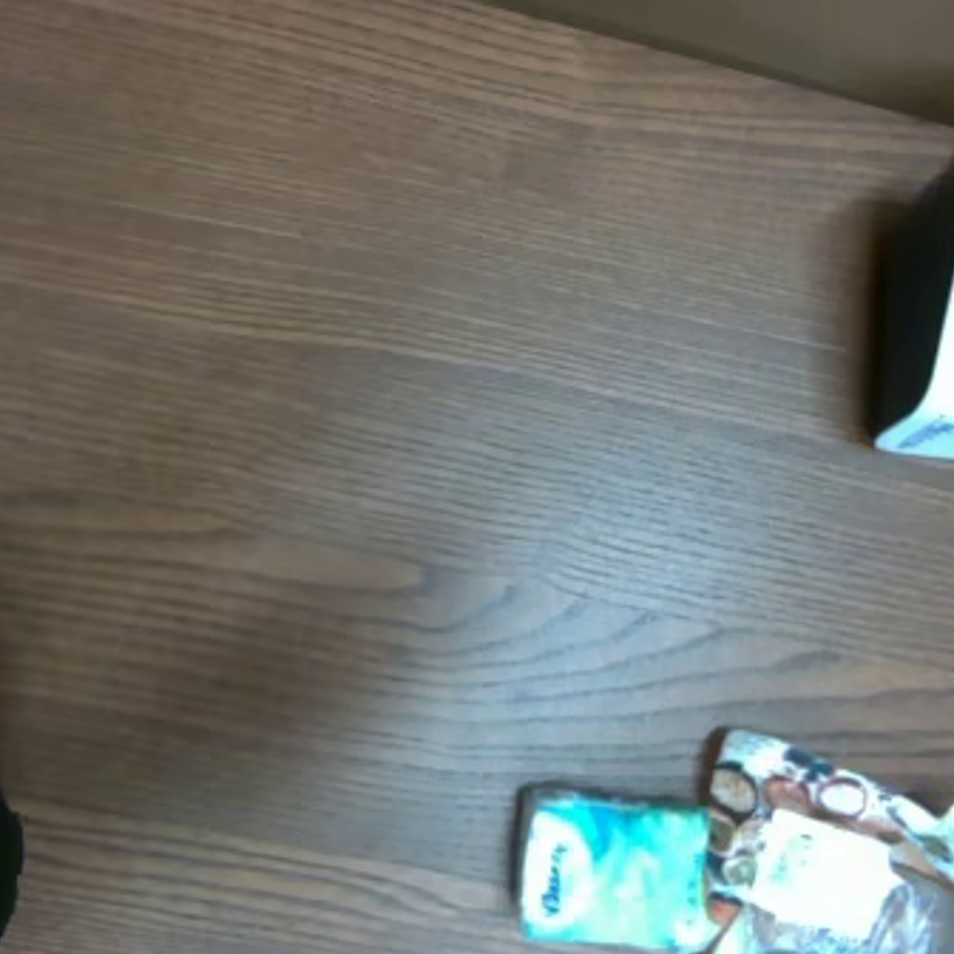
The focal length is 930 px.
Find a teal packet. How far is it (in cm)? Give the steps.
Position in the image: (611, 853)
Edges: (521, 864), (703, 876)
Size in the image = √((703 − 521)² + (876 − 864)²) = 182 px
True size ≈ 7.3 cm
Depth = focal length × true size / size in the image = 930 × 7.3 / 182 = 37.3 cm
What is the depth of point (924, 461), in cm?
41.9
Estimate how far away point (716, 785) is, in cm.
39.5
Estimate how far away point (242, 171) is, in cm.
39.8
